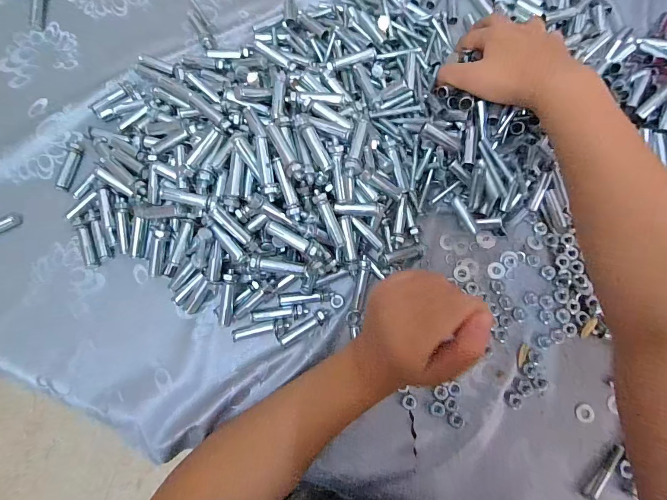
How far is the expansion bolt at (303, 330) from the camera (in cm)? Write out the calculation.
Edge pixels: (280, 344), (327, 312)
Actual span ≈ 5.4 cm
Span in pixels = sqrt((327 - 280)^2 + (344 - 312)^2) = 57 px
Focal length ≈ 350 px
Depth = focal length * actual span / span in pixels = 350 * 5.4 / 57 = 33.2 cm
